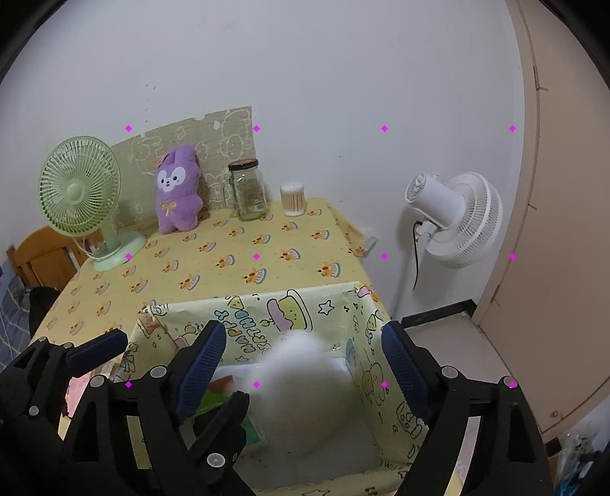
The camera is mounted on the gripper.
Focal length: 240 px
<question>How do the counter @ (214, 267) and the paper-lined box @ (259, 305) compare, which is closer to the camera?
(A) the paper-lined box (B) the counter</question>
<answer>A</answer>
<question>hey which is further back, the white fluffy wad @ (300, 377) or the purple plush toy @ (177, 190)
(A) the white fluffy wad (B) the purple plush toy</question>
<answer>B</answer>
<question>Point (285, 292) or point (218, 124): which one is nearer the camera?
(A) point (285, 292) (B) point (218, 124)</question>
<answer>A</answer>
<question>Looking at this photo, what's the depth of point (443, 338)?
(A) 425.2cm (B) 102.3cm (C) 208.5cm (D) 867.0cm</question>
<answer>B</answer>
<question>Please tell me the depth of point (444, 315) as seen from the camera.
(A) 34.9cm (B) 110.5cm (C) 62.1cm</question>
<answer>B</answer>
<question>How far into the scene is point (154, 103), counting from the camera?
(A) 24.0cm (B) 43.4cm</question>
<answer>B</answer>
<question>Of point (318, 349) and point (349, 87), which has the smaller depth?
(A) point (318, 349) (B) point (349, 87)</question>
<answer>A</answer>
